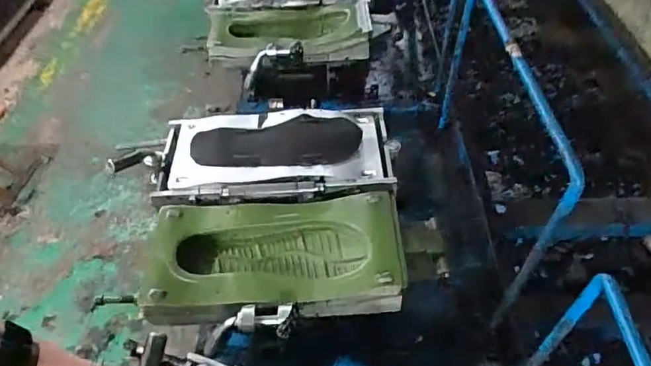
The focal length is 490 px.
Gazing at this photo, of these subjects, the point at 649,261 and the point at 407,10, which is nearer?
the point at 407,10

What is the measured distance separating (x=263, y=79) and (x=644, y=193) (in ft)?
3.167

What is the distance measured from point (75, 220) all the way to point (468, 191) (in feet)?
5.633

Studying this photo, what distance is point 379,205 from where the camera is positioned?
30.96 inches

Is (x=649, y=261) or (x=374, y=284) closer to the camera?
(x=374, y=284)

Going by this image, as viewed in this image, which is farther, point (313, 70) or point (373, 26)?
point (313, 70)

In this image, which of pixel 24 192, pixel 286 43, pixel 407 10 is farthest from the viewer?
pixel 24 192

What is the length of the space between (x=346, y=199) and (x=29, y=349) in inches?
19.34

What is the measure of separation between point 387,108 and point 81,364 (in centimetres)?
93.0

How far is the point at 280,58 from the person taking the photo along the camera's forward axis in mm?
1095

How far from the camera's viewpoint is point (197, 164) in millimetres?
864

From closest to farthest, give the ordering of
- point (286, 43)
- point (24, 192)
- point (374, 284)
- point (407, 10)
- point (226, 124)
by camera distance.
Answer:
point (374, 284) → point (226, 124) → point (286, 43) → point (407, 10) → point (24, 192)

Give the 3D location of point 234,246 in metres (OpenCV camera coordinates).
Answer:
(-0.144, 0.100, 0.778)

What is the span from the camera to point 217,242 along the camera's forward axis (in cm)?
78.2

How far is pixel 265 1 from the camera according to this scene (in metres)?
1.204

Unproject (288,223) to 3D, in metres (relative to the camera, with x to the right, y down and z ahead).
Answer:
(-0.059, 0.065, 0.792)

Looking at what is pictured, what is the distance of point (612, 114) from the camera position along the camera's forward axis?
1376mm

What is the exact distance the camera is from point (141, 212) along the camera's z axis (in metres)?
1.981

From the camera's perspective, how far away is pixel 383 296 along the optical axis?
672mm

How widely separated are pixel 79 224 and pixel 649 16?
7.131 feet

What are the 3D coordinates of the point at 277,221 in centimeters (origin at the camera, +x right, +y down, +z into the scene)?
(-7.7, 6.2, 79.0)

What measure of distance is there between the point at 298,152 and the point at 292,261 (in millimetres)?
191

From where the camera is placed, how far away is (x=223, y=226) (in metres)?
0.787
